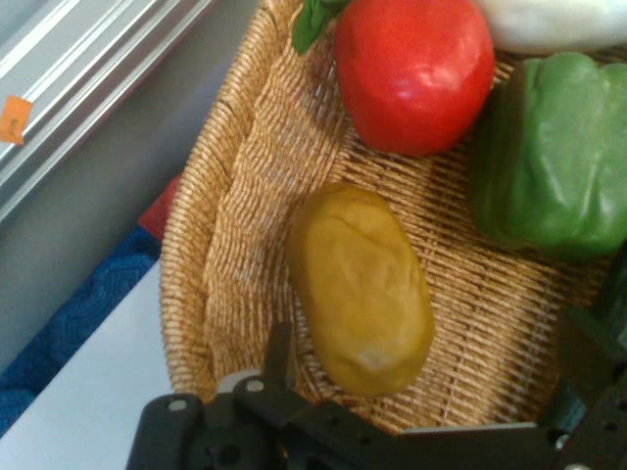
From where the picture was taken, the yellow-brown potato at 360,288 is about 0.226 meters away.
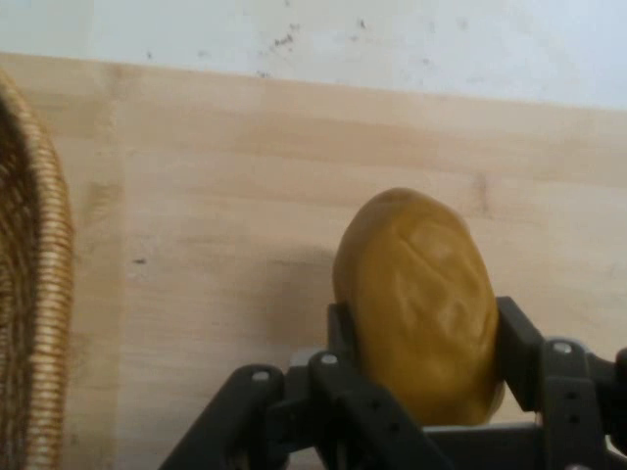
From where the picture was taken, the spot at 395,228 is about 0.178 meters away.
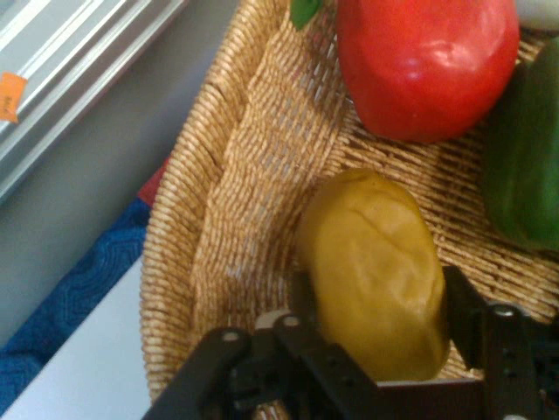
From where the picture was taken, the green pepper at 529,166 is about 0.192 meters away.
